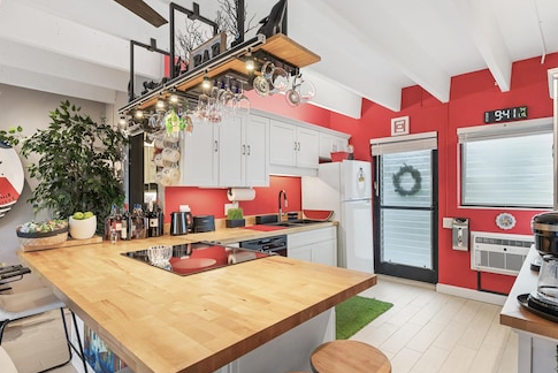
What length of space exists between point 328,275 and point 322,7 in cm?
169

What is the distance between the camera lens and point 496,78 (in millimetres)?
2972

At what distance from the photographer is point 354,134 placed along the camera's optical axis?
479cm

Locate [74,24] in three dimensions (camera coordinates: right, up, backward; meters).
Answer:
(-1.64, 1.31, -2.62)

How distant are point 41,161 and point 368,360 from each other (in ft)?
11.6

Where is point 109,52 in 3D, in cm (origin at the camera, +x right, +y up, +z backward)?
(-147, 118, -281)

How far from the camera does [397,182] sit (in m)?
4.45

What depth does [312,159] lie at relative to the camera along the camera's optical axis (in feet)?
14.3

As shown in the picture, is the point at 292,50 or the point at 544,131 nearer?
the point at 292,50

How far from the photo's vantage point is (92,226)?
2.68m

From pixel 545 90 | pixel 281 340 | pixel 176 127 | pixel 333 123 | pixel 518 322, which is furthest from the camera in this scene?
pixel 333 123

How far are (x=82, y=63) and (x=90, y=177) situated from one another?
1.18 meters

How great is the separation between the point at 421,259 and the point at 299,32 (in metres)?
3.42

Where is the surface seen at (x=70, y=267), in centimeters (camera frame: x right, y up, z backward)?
(-118, -47, -178)

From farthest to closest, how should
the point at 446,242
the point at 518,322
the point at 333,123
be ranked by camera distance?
the point at 333,123 > the point at 446,242 > the point at 518,322

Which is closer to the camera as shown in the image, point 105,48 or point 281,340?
point 281,340

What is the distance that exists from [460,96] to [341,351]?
12.1 feet

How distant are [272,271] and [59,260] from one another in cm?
142

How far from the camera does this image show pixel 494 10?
240cm

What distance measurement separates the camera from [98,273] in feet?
5.32

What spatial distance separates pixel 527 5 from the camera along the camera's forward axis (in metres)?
2.28

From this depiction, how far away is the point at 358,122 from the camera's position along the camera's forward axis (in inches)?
187

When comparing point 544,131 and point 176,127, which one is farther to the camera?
point 544,131
